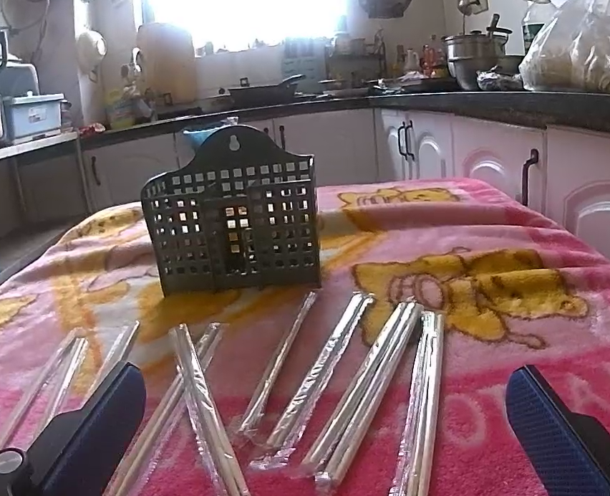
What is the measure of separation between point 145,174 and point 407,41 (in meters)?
1.481

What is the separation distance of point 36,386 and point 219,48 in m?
2.211

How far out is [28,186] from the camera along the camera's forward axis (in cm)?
171.2

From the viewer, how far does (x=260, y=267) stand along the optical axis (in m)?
0.445

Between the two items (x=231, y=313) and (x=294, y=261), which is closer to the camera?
(x=231, y=313)

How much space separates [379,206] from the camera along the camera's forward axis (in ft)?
2.027

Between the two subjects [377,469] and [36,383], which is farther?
[36,383]

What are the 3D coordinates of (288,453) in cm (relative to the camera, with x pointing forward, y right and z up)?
(22.7, -1.0, -11.4)

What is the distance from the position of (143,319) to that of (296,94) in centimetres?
166.1

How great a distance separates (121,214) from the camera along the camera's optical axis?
81.1cm

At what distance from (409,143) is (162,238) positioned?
107.8 centimetres

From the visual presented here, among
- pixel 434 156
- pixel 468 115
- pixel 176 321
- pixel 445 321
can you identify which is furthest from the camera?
pixel 434 156

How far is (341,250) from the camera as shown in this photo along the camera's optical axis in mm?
532

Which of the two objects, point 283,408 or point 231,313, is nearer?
point 283,408

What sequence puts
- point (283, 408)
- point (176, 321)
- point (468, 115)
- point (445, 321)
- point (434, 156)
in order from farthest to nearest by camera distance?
point (434, 156)
point (468, 115)
point (176, 321)
point (445, 321)
point (283, 408)

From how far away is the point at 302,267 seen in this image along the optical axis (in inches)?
17.40

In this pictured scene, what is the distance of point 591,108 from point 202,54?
2.126 meters

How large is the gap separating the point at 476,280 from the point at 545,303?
73mm

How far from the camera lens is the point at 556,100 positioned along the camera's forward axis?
494 mm

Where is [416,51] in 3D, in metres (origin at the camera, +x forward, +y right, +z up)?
(2.124, 0.583, 1.043)

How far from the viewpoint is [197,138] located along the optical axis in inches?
63.45

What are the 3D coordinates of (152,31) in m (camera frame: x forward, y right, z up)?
(2.040, -0.820, 1.146)

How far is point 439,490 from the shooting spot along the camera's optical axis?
18.7cm
